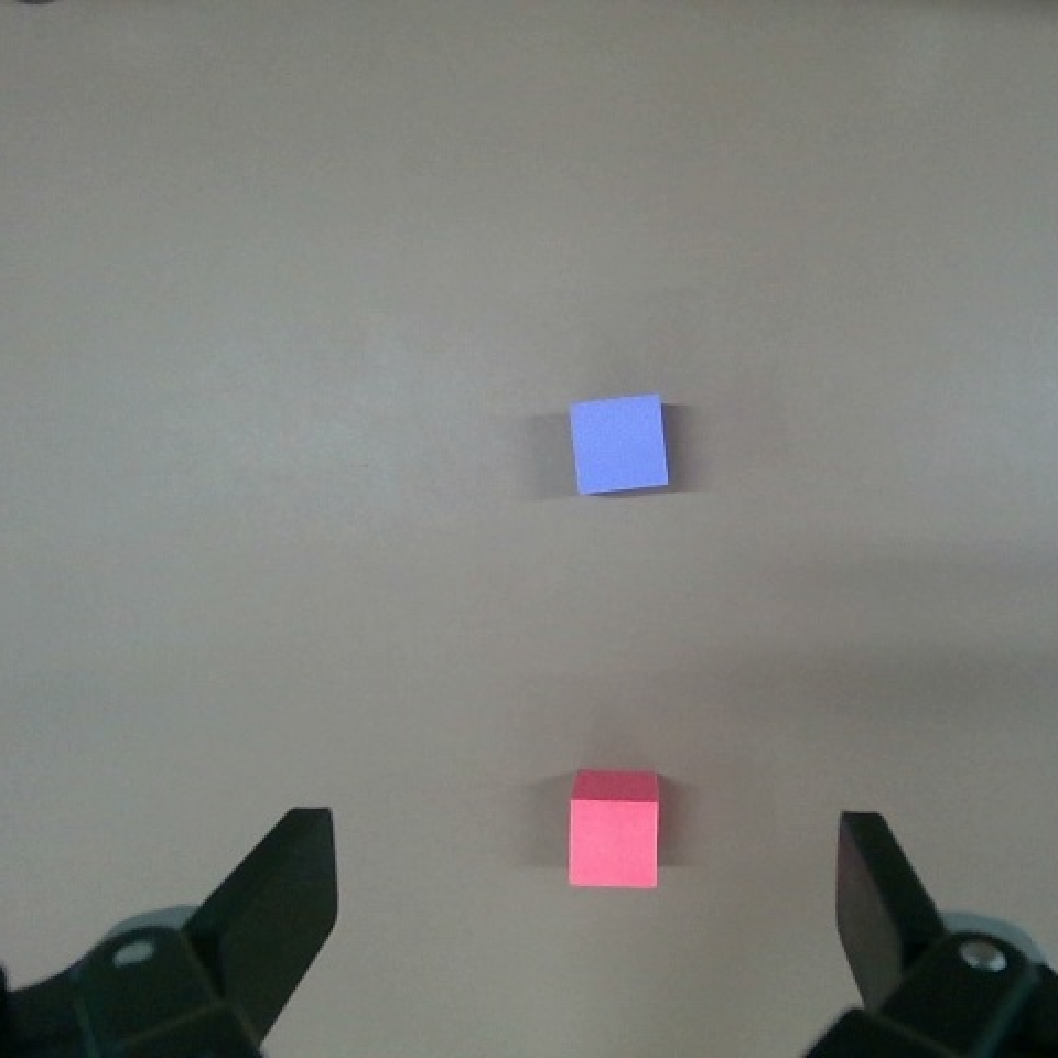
How wide is the red-pink cube located at <613, 832>, for grasping purposes? Roughly is fine. Use a full sentence.
The physical width of the red-pink cube located at <613, 832> comes out to 6 cm.
So how far away from us is the red-pink cube located at <613, 832> in this picture? Roughly is fine. Use a full sentence.
The depth of the red-pink cube located at <613, 832> is 58 cm.
Calculate the distance from the red-pink cube located at <613, 832> to the purple-blue cube located at <620, 444>. Roughly is fine. Use a full sentence.
The red-pink cube located at <613, 832> and the purple-blue cube located at <620, 444> sit about 26 cm from each other.
